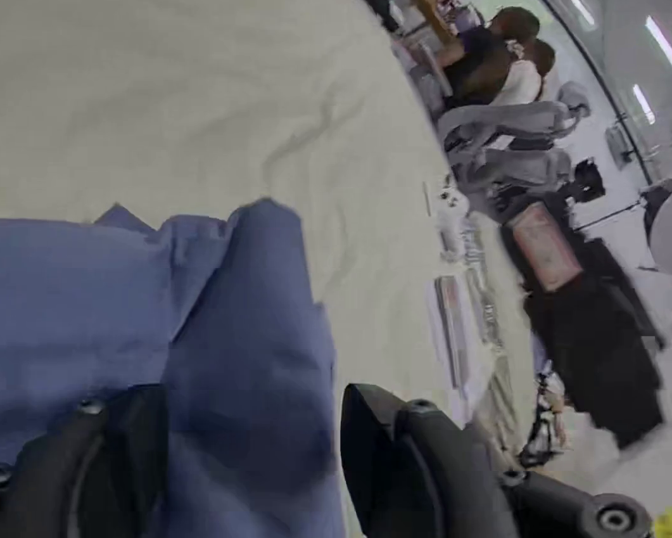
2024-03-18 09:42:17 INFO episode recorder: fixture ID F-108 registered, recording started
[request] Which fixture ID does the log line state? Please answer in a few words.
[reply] Fixture ID F-108
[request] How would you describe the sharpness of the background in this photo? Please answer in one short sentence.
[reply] The background is somewhat blurry and lacks fine detail.
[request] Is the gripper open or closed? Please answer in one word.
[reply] Open
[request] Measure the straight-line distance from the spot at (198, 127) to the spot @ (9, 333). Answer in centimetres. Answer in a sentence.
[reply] I'd say 18.1 cm.
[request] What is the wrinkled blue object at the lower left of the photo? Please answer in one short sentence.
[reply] It is a piece of blue fabric.
